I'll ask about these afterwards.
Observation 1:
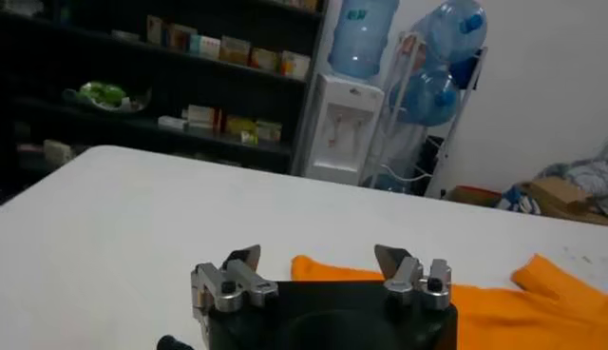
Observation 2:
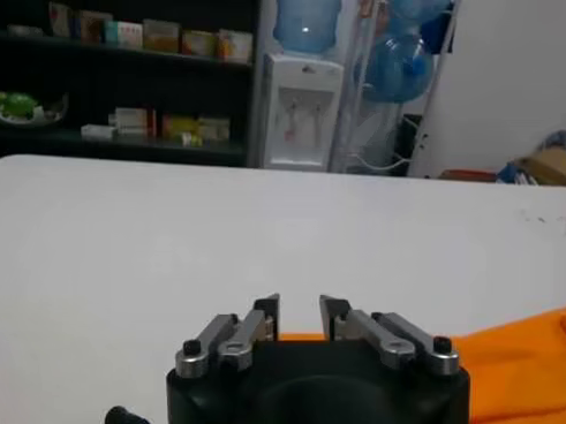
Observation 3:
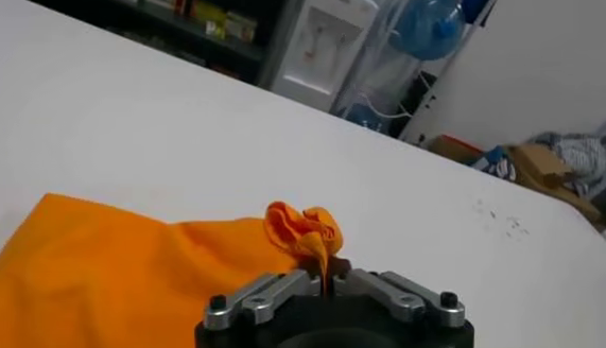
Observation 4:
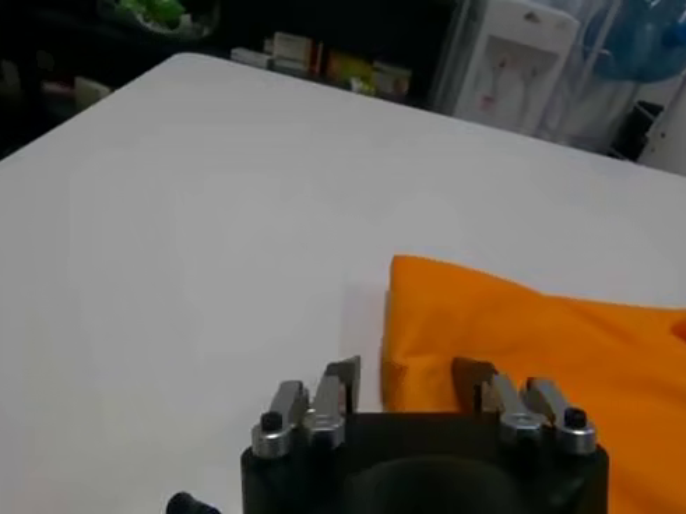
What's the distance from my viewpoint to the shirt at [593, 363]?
0.25 m

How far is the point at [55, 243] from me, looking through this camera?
0.27 m

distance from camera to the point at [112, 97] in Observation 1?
1.49 m

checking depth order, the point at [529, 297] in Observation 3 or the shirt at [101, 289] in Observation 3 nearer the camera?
The shirt at [101, 289] in Observation 3

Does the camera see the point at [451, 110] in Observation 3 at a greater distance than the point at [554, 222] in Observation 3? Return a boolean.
True

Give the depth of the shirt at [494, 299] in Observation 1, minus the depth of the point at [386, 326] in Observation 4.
0.11 m

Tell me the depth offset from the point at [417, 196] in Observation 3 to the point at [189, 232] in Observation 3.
-0.26 m

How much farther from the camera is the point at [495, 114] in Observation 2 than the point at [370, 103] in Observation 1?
0.62 m

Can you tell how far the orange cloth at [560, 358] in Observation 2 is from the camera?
0.33 m

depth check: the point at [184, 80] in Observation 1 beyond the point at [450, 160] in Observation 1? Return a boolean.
False

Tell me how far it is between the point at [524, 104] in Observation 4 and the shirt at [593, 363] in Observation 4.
1.42 m

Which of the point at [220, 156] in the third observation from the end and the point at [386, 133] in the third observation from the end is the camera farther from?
The point at [386, 133] in the third observation from the end

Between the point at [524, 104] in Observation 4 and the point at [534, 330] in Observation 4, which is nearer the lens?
The point at [534, 330] in Observation 4

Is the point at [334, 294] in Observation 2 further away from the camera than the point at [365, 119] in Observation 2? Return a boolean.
False

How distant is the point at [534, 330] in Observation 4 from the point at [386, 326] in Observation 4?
0.09 m

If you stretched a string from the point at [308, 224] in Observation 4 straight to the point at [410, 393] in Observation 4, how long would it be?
0.15 m

